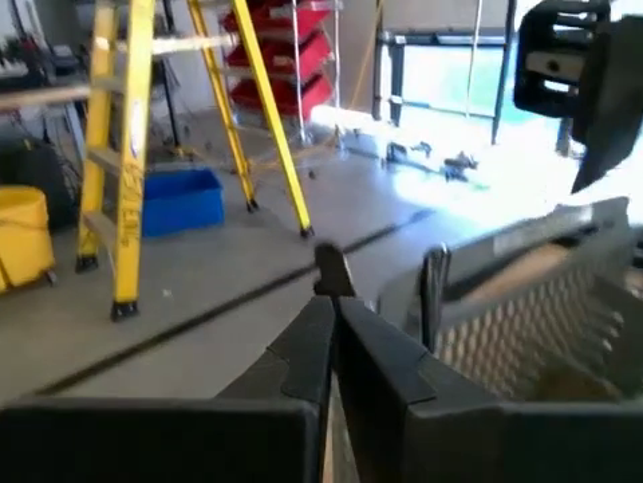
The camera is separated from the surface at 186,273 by 6.5 ft.
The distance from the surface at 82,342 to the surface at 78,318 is 0.6 ft.
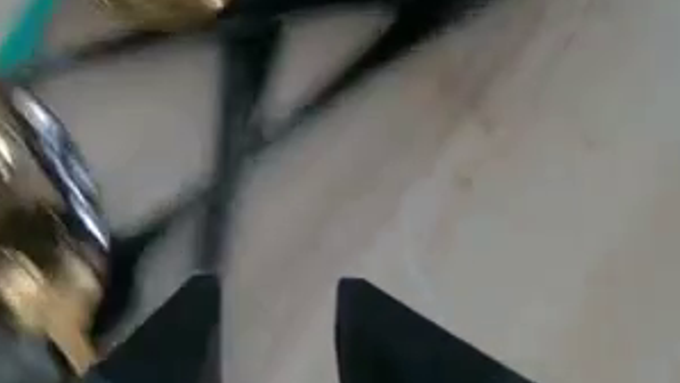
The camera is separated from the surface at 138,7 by 0.5 ft.
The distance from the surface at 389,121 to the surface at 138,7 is 0.2 ft.
